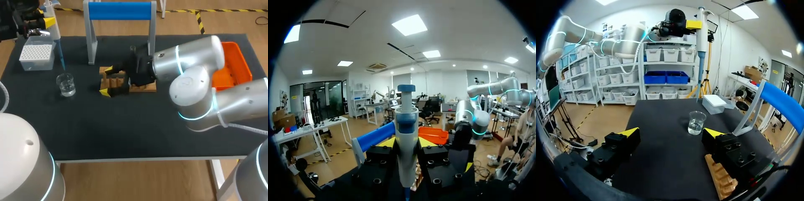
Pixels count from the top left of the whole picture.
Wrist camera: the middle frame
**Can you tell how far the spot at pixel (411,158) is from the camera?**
around 0.10 m

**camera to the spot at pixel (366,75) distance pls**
around 4.85 m

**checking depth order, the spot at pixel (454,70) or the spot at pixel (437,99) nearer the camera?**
the spot at pixel (437,99)

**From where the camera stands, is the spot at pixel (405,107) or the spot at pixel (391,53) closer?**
the spot at pixel (405,107)

